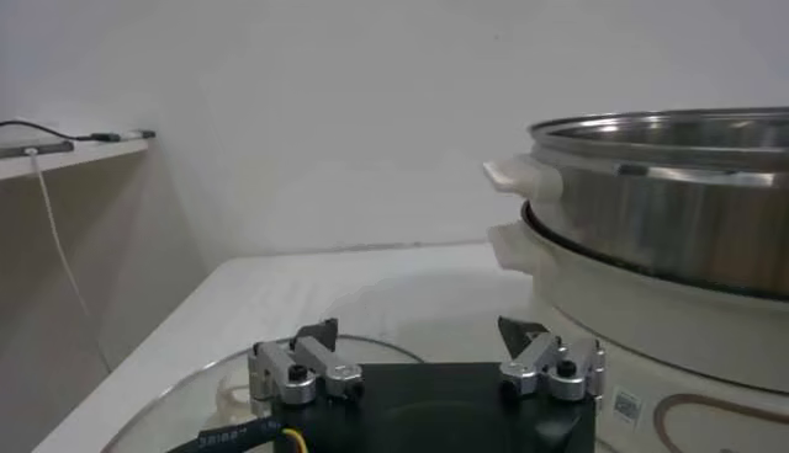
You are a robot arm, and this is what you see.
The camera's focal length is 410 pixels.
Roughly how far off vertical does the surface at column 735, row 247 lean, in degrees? About 0 degrees.
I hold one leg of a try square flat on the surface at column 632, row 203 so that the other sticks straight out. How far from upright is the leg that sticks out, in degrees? About 85 degrees.
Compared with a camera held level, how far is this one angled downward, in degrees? About 19 degrees.
